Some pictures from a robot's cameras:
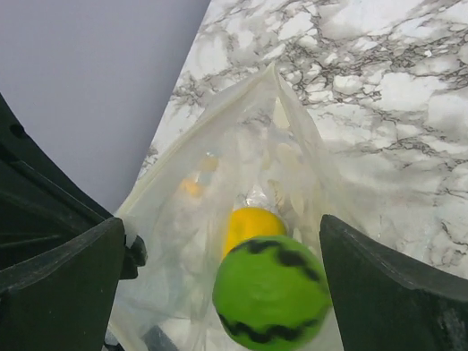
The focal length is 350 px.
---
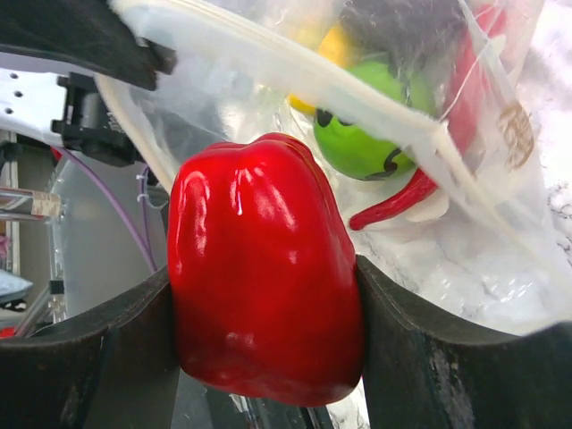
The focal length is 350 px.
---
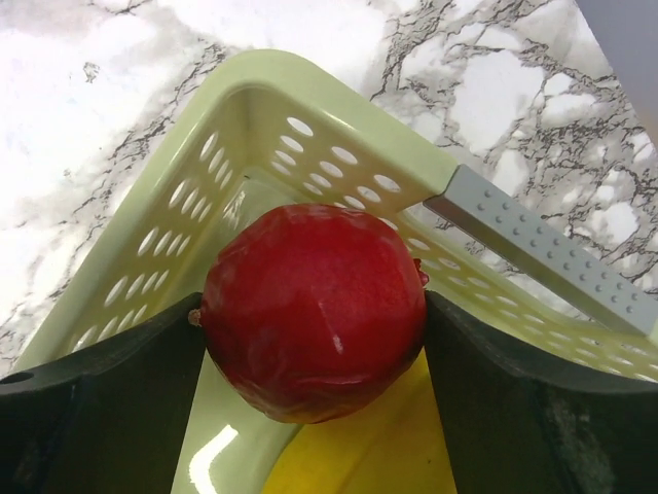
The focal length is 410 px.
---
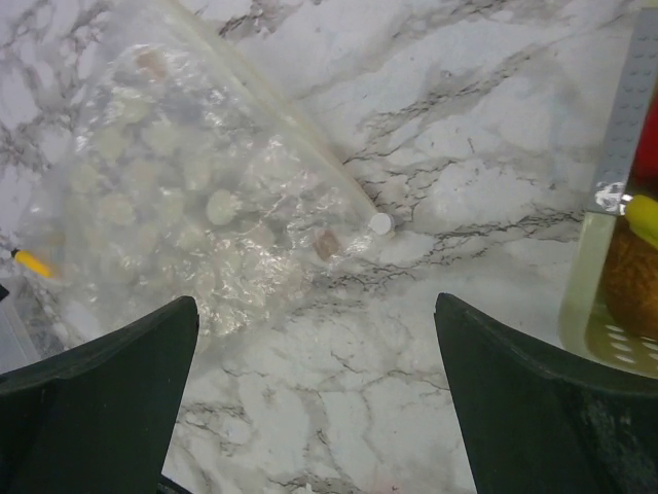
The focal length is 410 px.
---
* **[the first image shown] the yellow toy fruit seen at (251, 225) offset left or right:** Right 0.023 metres
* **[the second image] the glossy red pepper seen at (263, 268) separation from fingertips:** 0.046 metres
